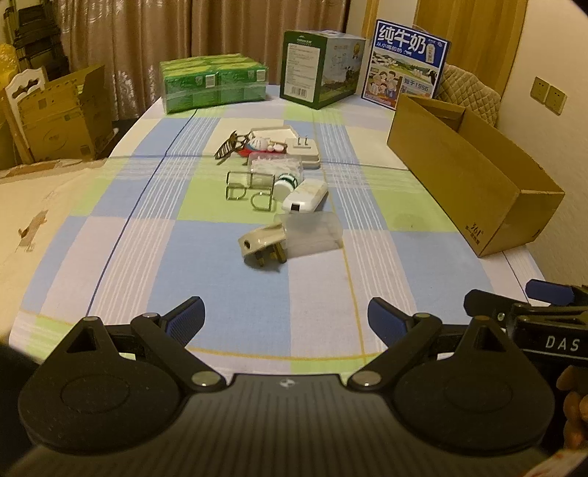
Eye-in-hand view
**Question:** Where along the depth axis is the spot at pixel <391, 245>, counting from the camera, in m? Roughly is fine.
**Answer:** approximately 0.35 m

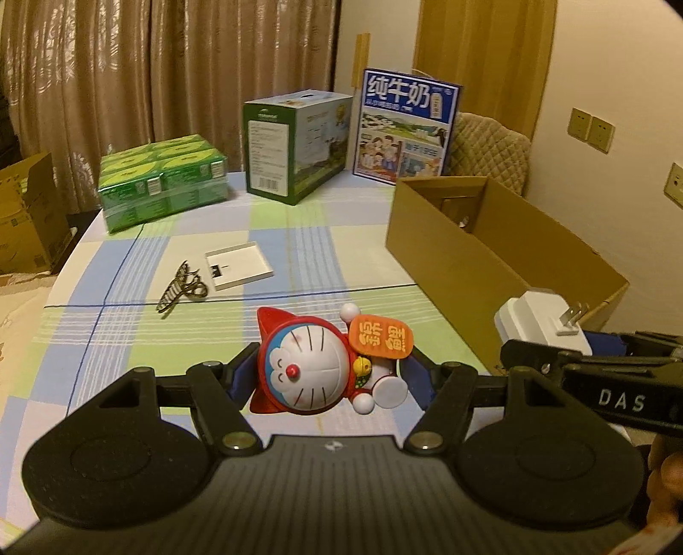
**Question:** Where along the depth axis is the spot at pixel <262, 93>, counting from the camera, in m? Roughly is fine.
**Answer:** approximately 1.33 m

